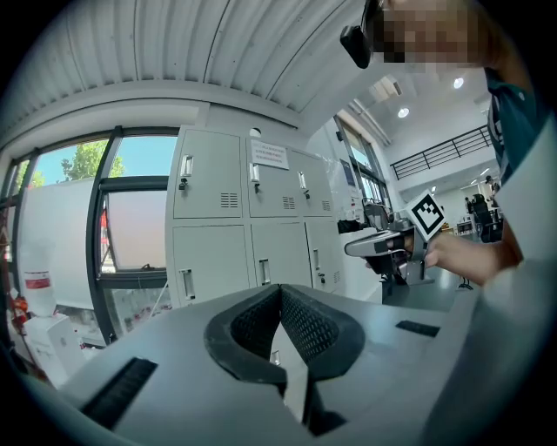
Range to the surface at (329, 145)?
Around 1.974 meters.

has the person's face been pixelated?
yes, it's pixelated

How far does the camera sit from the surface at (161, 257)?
Estimated at 1.016 meters.

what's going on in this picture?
a fisheye view past a black gripper's fingers shows a bank of pale metal lockers by some windows, with a person on the right holding a device that has a black and white square marker on it.

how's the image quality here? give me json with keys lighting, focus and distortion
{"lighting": "bright, with daylight from the windows and some ceiling lights", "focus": "fairly soft", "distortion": "strong fisheye curve with dark corners"}

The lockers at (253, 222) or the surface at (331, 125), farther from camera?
That's the surface at (331, 125).

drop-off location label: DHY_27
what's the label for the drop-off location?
DHY_27

